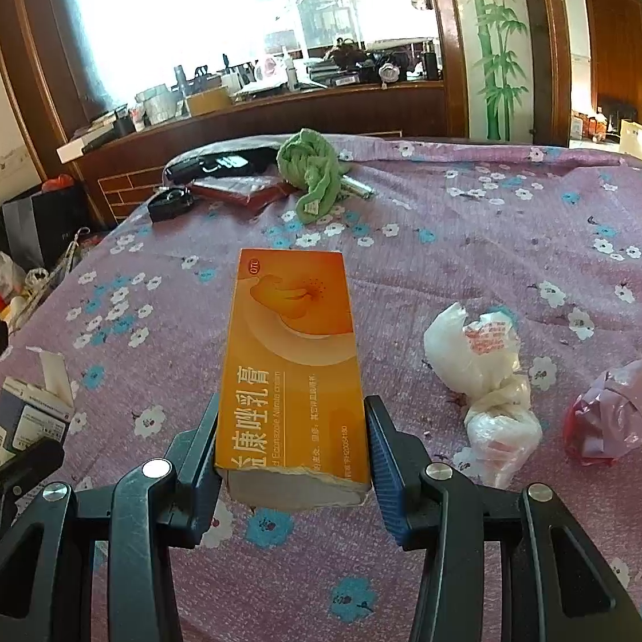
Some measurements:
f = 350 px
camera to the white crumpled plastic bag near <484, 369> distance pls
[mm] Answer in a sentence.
The depth of the white crumpled plastic bag near <484, 369> is 155 mm.
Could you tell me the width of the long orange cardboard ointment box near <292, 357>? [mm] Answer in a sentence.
A grasp on the long orange cardboard ointment box near <292, 357> requires a jaw opening of about 45 mm.
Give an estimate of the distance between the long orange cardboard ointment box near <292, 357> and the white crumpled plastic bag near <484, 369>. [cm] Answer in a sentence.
Going straight from the long orange cardboard ointment box near <292, 357> to the white crumpled plastic bag near <484, 369> covers 10.4 cm.
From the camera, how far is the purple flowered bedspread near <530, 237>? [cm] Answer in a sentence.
The estimated depth of the purple flowered bedspread near <530, 237> from the camera is 27.3 cm.
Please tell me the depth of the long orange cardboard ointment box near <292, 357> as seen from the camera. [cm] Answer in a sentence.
From where the picture was taken, the long orange cardboard ointment box near <292, 357> is about 11.5 cm away.
